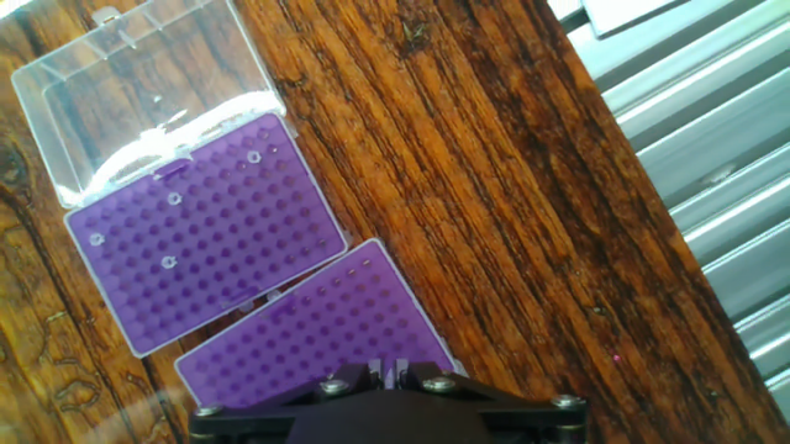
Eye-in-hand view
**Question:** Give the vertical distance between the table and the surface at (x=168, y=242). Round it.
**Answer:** 5 centimeters

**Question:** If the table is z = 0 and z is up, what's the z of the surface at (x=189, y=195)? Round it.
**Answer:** 5 centimeters

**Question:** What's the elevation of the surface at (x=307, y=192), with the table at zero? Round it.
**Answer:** 4 centimeters

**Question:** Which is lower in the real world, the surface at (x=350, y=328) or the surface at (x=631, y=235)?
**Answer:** the surface at (x=631, y=235)

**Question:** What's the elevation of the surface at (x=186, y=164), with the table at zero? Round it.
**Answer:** 5 centimeters

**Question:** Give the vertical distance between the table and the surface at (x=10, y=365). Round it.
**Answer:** 0 centimeters

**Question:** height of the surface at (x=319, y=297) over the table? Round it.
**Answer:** 5 centimeters

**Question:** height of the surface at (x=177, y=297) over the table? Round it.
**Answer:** 5 centimeters

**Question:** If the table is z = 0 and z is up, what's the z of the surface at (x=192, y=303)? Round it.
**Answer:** 5 centimeters

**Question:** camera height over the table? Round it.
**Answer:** 34 centimeters

